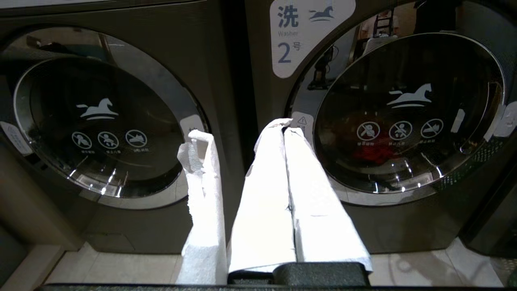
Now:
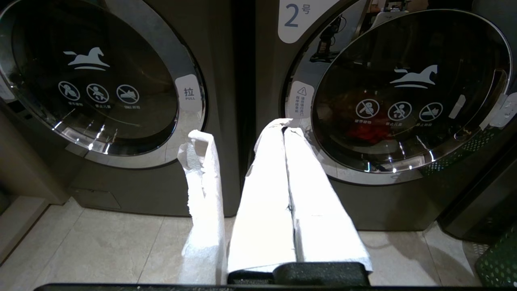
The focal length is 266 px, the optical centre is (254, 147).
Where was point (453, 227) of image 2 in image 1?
[477, 242]
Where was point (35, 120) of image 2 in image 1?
[50, 170]
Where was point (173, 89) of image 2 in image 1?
[178, 129]
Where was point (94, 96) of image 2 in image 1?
[105, 143]
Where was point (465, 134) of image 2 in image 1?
[471, 146]
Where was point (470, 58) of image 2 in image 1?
[461, 74]
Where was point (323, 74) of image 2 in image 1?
[321, 101]
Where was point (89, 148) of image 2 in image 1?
[102, 192]
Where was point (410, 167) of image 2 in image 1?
[419, 185]
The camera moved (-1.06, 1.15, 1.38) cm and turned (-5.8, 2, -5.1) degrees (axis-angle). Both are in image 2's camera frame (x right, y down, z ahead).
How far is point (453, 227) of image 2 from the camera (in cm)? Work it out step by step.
Match in image 1: (477, 242)
Lens distortion: too large to triangulate
Depth ≈ 94.8 cm
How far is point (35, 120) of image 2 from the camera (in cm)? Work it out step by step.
Match in image 1: (50, 170)
Lens distortion: small
Without the rotation = (50, 170) rotated by (5.8, -2, 5.1) degrees = (35, 124)
Shift in y = 124 - 120 = 4 px, too small to triangulate
Depth ≈ 74.4 cm
